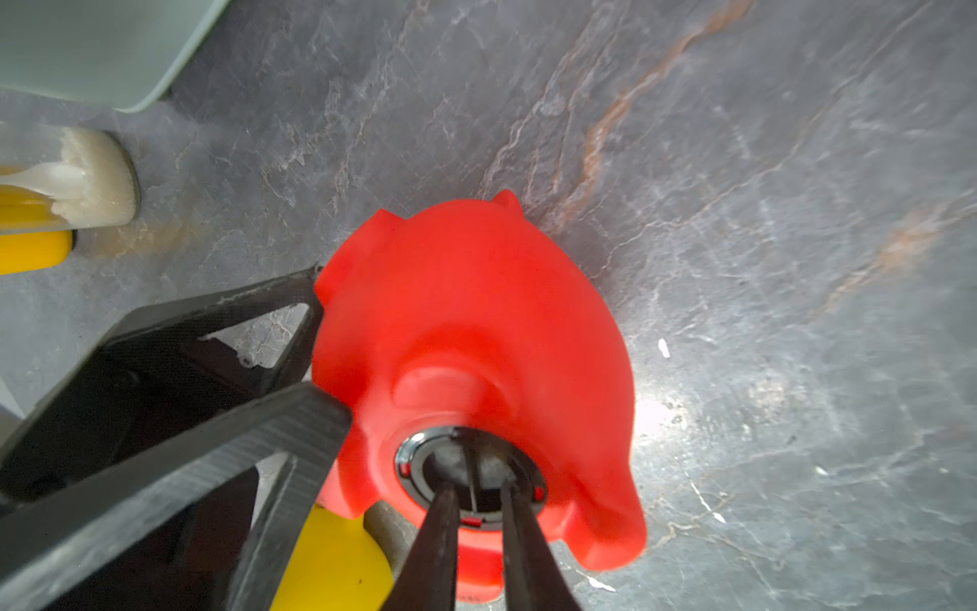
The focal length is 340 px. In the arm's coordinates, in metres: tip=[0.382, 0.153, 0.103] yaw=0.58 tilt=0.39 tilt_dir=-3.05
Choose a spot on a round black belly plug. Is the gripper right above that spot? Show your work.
Round black belly plug: pixel (491, 464)
Spot straight below the gripper: (479, 499)
Error right in the picture ~ 0.004 m
Error up in the picture ~ 0.011 m
Picture right, in the arm's axes = (cos(yaw), sin(yaw)) = (cos(0.58), sin(0.58)) = (0.836, 0.548)
Picture up, in the arm's axes = (-sin(yaw), cos(yaw)) = (-0.548, 0.836)
Move = error right * picture right + error up * picture up = 0.004 * (0.836, 0.548) + 0.011 * (-0.548, 0.836) = (-0.003, 0.011) m
New position = tip + move = (0.382, 0.153) + (-0.003, 0.011) = (0.379, 0.164) m
Length of the move = sqrt((-0.003)**2 + 0.011**2) = 0.011 m
Lined up (within 0.02 m)? 0.011 < 0.02, so yes
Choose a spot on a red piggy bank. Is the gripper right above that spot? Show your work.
Red piggy bank: pixel (475, 328)
Spot straight below the gripper: (479, 499)
Error right in the picture ~ -0.002 m
Error up in the picture ~ 0.046 m
Picture right, in the arm's axes = (cos(yaw), sin(yaw)) = (cos(0.58), sin(0.58)) = (0.836, 0.548)
Picture up, in the arm's axes = (-sin(yaw), cos(yaw)) = (-0.548, 0.836)
Move = error right * picture right + error up * picture up = -0.002 * (0.836, 0.548) + 0.046 * (-0.548, 0.836) = (-0.027, 0.037) m
New position = tip + move = (0.382, 0.153) + (-0.027, 0.037) = (0.355, 0.190) m
Length of the move = sqrt((-0.027)**2 + 0.037**2) = 0.046 m
Lined up (within 0.02 m)? 0.046 >= 0.02, so no
